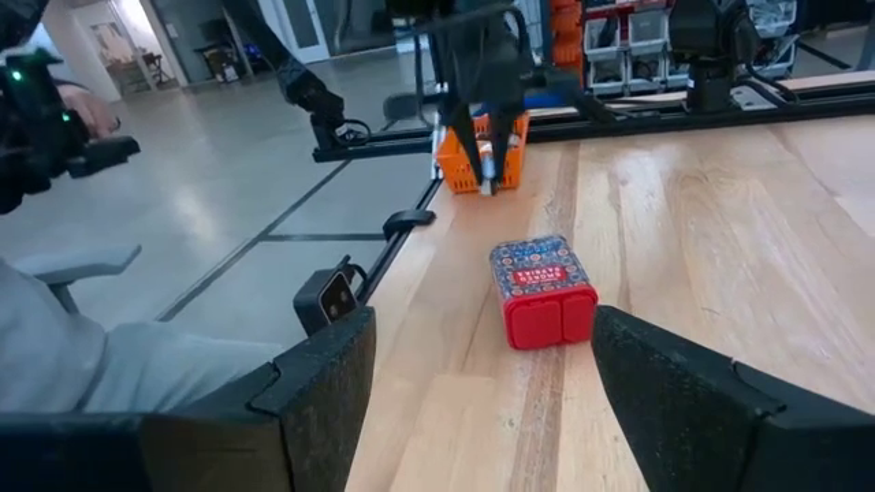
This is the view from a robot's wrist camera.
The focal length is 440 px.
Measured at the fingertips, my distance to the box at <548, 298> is 209mm.
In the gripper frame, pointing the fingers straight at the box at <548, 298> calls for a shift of 64mm right and 85mm down.
